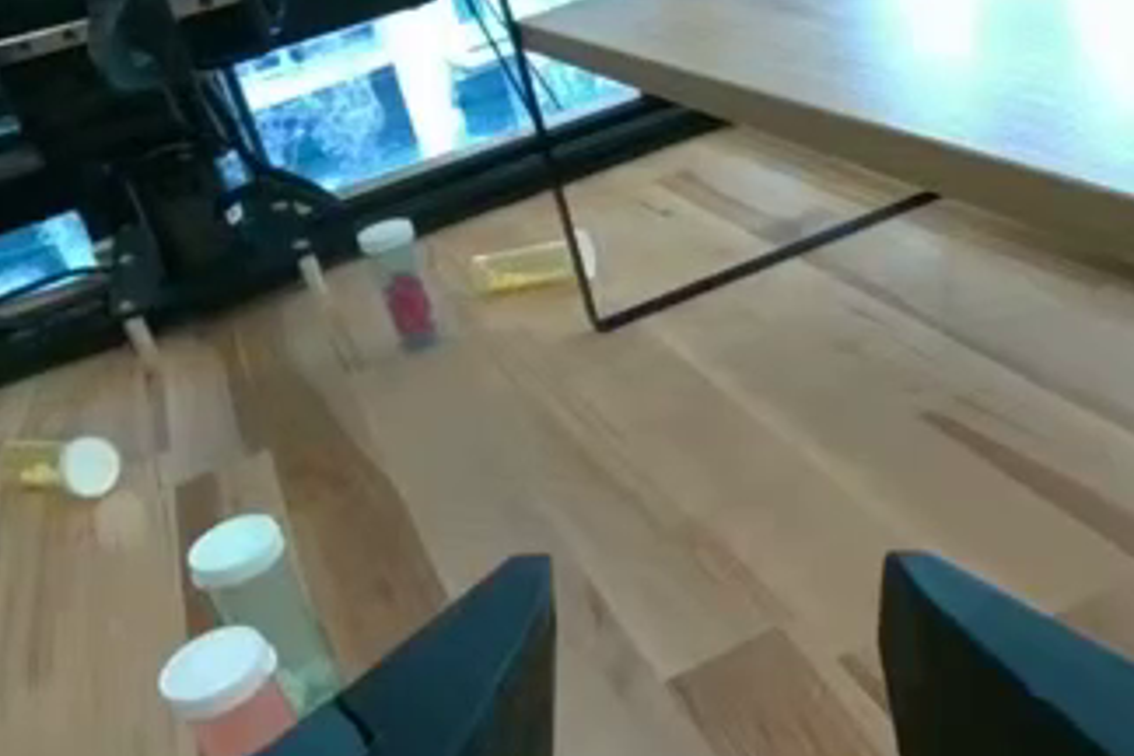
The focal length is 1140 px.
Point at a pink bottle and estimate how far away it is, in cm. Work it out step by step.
Position in the image: (222, 677)
Edges: (190, 719), (275, 664)
Size in pixels = √((275 − 190)² + (719 − 664)²) = 101 px
Real size ≈ 2.3 cm
Depth = focal length × real size / size in pixels = 1140 × 2.3 / 101 = 26.0 cm
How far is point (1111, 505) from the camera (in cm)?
34.8
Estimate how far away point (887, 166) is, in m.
0.245
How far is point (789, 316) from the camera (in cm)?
50.9
